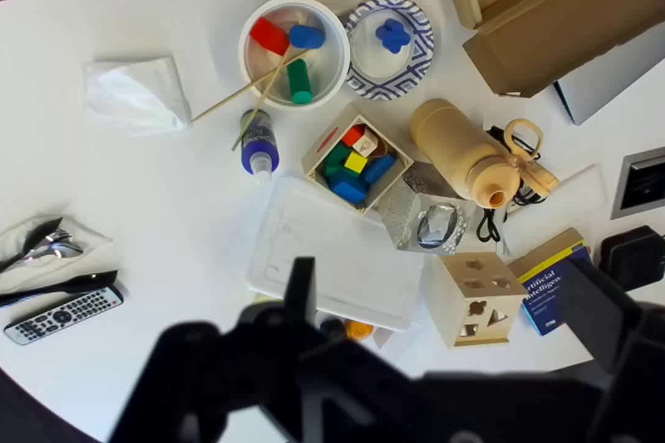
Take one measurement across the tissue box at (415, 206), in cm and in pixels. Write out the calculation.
Physical span ≈ 15.3 cm
Edge pixels: (392, 186), (457, 244)
Span in pixels = sqrt((457 - 392)^2 + (244 - 186)^2) = 87 px
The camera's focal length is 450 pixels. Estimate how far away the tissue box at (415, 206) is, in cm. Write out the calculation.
Depth = focal length * physical span / span in pixels = 450 * 15.3 / 87 = 79.1 cm
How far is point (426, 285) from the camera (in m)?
1.01
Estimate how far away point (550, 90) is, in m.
0.81
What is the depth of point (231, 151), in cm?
74.8
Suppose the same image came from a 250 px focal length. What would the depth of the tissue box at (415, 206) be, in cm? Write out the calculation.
Depth = focal length * physical span / span in pixels = 250 * 15.3 / 87 = 44.0 cm
